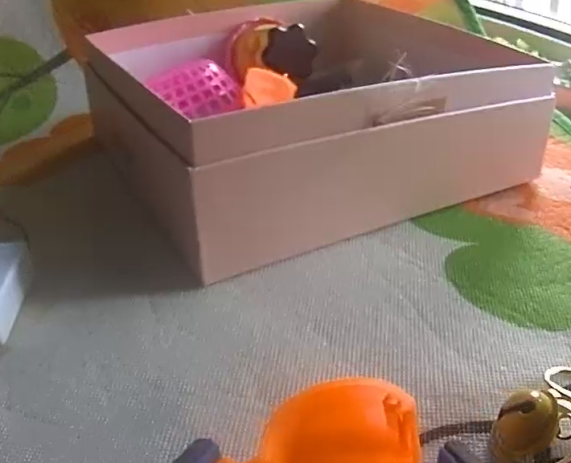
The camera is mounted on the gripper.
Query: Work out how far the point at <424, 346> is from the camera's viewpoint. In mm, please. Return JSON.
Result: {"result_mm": 202}
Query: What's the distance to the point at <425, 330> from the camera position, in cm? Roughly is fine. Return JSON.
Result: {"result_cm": 21}
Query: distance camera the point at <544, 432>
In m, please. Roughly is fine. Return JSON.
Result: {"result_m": 0.14}
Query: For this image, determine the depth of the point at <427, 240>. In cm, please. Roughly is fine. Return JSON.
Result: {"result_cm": 26}
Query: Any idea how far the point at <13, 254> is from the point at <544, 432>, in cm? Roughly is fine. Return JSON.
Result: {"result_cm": 20}
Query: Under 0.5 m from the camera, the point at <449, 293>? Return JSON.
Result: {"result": true}
